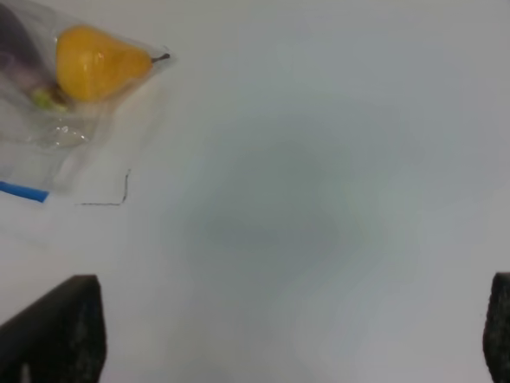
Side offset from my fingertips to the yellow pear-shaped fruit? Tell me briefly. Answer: 6.5 inches to the left, more or less.
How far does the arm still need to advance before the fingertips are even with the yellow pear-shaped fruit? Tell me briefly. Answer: 16.3 inches forward.
